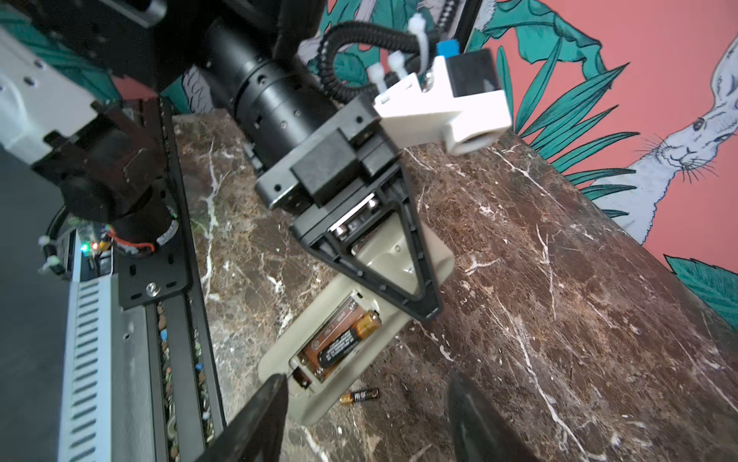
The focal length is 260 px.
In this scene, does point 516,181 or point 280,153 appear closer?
point 280,153

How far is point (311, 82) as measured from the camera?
0.150 meters

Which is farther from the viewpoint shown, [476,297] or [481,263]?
[481,263]

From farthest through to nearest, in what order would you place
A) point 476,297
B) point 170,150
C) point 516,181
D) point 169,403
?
point 516,181 > point 170,150 > point 476,297 > point 169,403

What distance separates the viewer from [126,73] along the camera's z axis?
136 millimetres

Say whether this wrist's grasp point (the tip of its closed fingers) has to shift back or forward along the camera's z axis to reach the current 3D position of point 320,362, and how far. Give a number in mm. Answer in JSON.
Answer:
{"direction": "forward", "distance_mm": 56}

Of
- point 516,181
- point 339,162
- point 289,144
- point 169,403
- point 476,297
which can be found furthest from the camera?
point 516,181

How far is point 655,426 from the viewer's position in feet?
1.028

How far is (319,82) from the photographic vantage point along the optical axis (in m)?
0.154

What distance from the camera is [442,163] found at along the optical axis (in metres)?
0.525

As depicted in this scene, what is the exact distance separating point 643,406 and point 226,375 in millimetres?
505

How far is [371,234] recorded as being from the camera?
0.510ft

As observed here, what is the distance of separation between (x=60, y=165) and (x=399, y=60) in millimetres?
286

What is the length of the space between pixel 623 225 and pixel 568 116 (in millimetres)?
239

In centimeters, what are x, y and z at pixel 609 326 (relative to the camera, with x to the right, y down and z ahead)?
(35.7, 11.9, 37.7)

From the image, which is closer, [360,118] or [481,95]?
[360,118]

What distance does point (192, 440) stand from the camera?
0.247 m

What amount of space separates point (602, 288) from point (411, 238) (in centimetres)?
45.5

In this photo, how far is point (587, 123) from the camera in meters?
0.534

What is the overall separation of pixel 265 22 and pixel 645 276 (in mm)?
633

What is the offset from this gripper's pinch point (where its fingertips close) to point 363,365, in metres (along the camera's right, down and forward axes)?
(0.000, 0.018, 0.056)

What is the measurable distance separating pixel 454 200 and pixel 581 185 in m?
0.333

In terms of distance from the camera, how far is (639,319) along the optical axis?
39.2 cm

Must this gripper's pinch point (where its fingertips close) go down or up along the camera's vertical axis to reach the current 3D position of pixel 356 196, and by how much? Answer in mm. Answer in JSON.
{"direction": "up", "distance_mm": 70}

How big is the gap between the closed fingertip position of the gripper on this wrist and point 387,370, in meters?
0.231

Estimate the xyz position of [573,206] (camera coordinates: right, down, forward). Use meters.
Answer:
(0.411, -0.061, 0.511)

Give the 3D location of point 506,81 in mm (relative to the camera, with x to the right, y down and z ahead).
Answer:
(355, -371, 652)
